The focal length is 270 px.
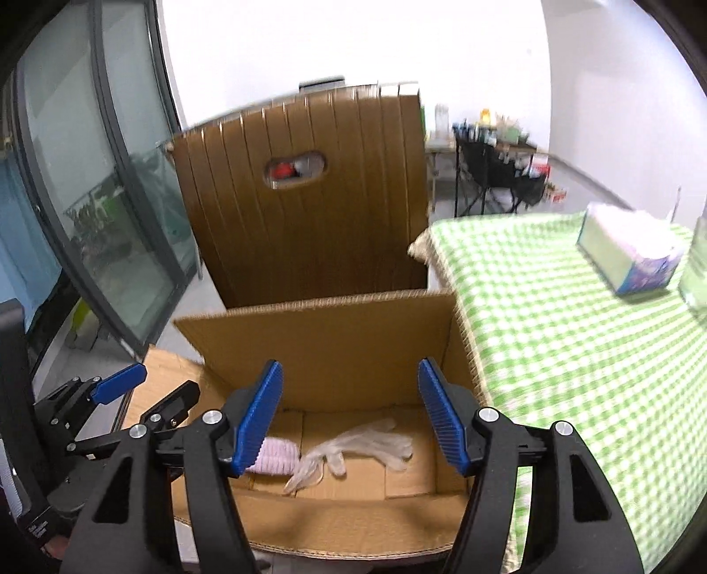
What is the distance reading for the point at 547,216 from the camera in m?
0.286

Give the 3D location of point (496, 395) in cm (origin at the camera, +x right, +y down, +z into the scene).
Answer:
(9.4, 6.7, 15.1)

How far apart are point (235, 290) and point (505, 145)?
1913 mm

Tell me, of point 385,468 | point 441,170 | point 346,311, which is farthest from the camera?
point 441,170

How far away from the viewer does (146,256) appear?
51.22 inches

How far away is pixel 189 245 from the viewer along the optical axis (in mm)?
1766

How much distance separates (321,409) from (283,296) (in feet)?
0.663

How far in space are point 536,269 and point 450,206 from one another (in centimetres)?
178.0

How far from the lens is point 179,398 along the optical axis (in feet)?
0.454

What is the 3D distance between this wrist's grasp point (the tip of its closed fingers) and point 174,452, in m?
0.090

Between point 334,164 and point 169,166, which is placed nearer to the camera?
point 334,164

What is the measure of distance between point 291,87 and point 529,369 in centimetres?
218.9

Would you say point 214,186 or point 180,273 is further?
point 180,273

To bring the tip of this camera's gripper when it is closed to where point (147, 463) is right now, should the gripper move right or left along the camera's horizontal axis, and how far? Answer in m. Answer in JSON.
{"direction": "left", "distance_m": 0.059}

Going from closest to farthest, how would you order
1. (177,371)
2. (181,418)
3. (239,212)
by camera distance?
(181,418), (177,371), (239,212)

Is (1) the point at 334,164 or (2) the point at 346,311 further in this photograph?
(1) the point at 334,164

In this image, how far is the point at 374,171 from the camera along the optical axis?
356 mm

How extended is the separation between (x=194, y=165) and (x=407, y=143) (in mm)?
323

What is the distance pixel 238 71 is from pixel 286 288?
2.062m

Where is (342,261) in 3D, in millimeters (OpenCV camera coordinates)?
(-14, -49, 430)

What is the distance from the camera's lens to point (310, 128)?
0.337 m

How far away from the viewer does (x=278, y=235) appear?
408mm

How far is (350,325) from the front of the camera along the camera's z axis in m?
0.249

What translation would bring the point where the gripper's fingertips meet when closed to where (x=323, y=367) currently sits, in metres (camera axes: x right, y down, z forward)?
(-0.033, 0.049, 0.173)

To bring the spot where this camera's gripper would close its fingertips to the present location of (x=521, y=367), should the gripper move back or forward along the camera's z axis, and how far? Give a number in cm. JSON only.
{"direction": "forward", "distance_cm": 3.0}

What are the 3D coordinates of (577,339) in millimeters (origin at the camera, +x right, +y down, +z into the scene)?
(183, 38, 161)

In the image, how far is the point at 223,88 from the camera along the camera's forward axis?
1490 millimetres
